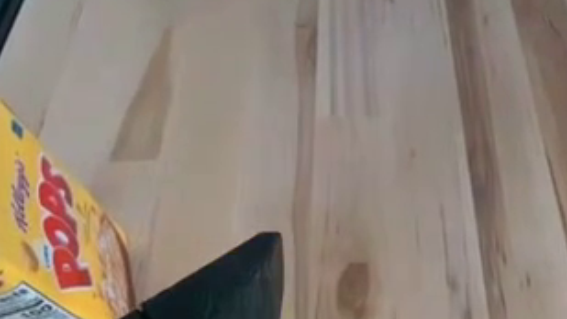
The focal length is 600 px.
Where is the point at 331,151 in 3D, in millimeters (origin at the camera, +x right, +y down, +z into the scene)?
(29, -5, 352)

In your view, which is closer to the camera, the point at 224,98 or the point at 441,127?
the point at 441,127

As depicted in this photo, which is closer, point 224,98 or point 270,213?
point 270,213

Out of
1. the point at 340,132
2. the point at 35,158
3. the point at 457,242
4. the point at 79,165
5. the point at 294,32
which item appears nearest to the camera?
the point at 35,158

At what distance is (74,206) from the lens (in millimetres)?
286

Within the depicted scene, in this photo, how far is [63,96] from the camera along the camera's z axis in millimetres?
423

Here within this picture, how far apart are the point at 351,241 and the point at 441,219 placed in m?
0.050

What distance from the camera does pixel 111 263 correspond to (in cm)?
30.7

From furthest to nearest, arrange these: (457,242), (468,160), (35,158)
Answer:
(468,160) → (457,242) → (35,158)

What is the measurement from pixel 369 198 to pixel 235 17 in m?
0.180

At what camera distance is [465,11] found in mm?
389

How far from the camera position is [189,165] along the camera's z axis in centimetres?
36.8

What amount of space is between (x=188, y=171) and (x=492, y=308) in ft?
0.626

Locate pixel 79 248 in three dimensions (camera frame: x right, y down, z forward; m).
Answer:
(-0.087, 0.039, 0.276)

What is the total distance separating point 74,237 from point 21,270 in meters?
0.051

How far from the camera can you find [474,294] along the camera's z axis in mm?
285

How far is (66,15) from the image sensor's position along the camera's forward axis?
0.470 m

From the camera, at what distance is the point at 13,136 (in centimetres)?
25.6

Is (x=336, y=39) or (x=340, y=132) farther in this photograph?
(x=336, y=39)

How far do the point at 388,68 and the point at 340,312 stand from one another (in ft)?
0.528

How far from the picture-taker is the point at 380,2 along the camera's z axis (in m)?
0.411

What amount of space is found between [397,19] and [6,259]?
28.1cm

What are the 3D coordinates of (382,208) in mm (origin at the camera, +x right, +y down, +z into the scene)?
(55, 27, 323)
